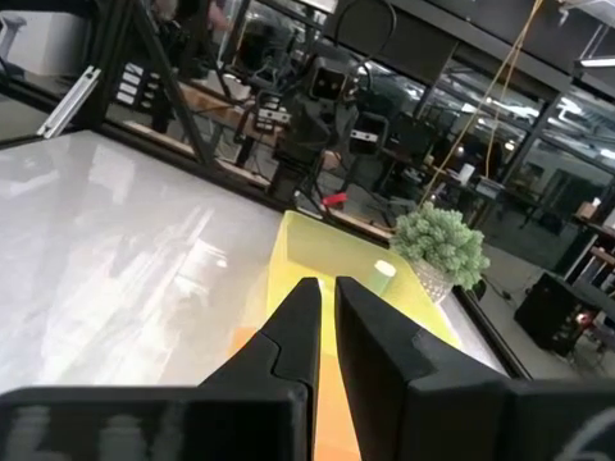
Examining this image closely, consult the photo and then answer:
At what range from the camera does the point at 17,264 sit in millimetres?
364

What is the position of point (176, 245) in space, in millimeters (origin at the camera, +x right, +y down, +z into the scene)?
(-166, 19, 520)

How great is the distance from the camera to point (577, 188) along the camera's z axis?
383.7 cm

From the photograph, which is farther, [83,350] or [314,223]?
[314,223]

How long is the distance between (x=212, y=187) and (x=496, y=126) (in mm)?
3535

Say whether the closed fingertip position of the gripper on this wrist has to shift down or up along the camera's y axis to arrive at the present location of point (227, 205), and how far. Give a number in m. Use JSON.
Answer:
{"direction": "up", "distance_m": 0.063}

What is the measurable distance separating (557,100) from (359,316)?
430.2 centimetres

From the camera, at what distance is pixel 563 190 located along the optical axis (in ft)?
12.600

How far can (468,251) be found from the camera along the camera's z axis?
616mm

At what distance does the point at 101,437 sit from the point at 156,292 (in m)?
0.406

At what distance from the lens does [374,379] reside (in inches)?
3.03

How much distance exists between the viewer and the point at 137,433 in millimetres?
36

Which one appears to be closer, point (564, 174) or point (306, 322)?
point (306, 322)

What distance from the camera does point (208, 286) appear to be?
0.465 m

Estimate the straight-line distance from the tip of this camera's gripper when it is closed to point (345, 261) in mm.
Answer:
504

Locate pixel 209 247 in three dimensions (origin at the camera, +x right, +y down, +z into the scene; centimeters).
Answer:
(-13.1, 2.3, 55.1)

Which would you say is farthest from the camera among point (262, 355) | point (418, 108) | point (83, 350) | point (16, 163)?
point (418, 108)

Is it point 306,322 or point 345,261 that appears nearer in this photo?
point 306,322

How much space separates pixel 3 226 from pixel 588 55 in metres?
4.381

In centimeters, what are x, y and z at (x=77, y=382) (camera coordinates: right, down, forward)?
(-16.2, 10.7, 28.5)

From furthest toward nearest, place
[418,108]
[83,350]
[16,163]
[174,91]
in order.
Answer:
[418,108] > [174,91] > [16,163] > [83,350]

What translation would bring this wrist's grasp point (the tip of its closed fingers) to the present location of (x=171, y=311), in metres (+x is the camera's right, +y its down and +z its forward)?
(-0.141, 0.060, 0.290)

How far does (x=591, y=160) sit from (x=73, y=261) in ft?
14.489

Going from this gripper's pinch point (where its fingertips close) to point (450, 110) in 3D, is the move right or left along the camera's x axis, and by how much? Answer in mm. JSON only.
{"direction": "right", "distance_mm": 1228}

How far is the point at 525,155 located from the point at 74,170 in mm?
3958

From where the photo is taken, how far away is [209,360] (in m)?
0.363

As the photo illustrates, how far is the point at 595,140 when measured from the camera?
371.4 cm
